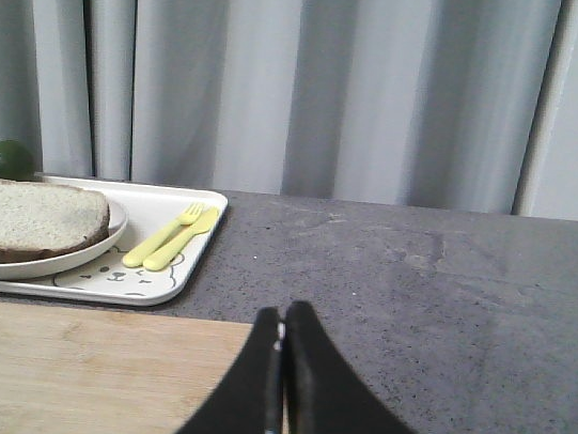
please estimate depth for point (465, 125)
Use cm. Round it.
Point (465, 125) lies at roughly 73cm from the camera.
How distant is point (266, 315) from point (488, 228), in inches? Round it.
The distance from point (488, 228) to point (266, 315) is 25in.
